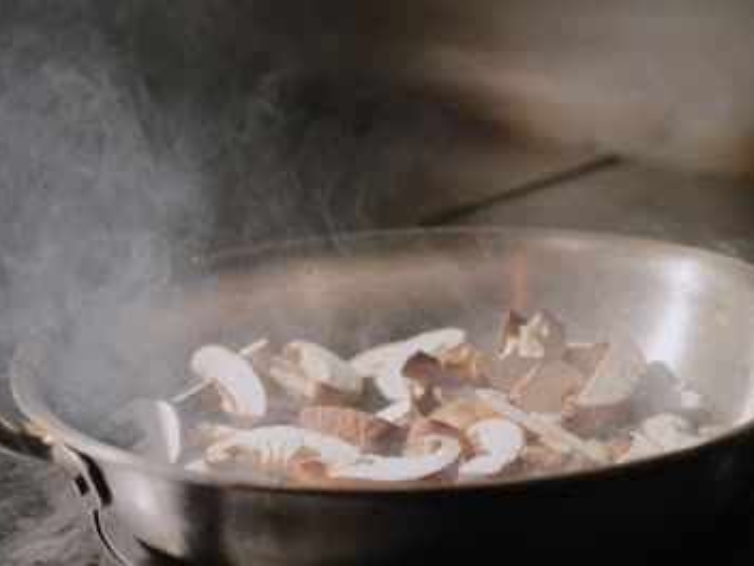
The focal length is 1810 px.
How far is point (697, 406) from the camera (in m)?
0.664
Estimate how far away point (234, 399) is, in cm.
68.9
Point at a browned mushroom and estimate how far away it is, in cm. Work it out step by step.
Position in the image: (352, 427)
Edges: (300, 414), (403, 438)
Span in the image = √((403 - 300)² + (438 - 414)²) = 106 px
Actual span ≈ 3.7 cm
Distance = focal length × actual span / span in the image = 1810 × 3.7 / 106 = 63.2 cm
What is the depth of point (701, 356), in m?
0.688
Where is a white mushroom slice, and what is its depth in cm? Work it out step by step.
Position in the image: (283, 447)
Edges: (206, 449), (360, 453)
Span in the image = √((360 - 206)² + (453 - 449)²) = 154 px
Actual span ≈ 5.3 cm
Distance = focal length × actual span / span in the image = 1810 × 5.3 / 154 = 62.3 cm
